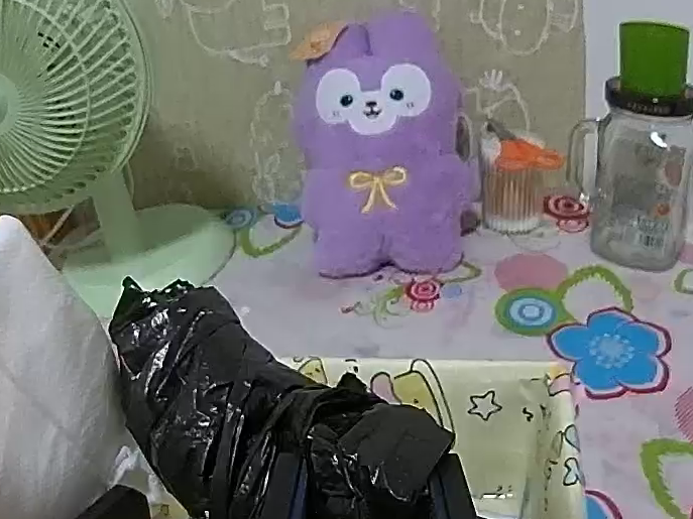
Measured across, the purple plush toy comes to 12.1 centimetres.
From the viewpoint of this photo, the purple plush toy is 45.5 centimetres away.
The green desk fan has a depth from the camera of 32.5 centimetres.
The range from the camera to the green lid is 36.5 centimetres.
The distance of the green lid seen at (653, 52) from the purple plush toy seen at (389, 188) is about 21.8 centimetres.
